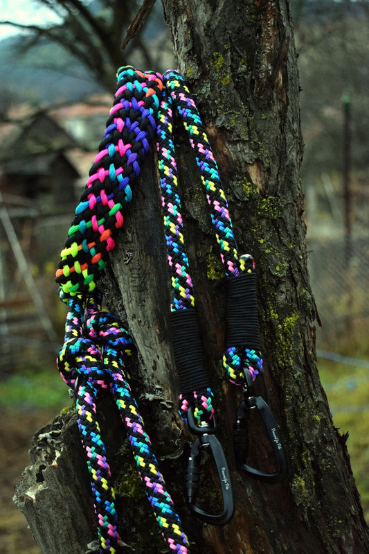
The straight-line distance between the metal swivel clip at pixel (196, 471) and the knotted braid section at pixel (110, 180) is 243 mm.
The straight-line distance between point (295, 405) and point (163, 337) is 125 mm.
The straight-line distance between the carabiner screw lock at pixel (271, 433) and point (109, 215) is 218 mm.
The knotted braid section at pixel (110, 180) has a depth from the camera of 628 mm.
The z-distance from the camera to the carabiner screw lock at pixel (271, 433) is 608 mm.
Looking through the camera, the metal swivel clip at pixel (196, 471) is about 606 mm away.
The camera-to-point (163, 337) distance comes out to 641 mm.
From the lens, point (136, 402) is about 648 mm away.
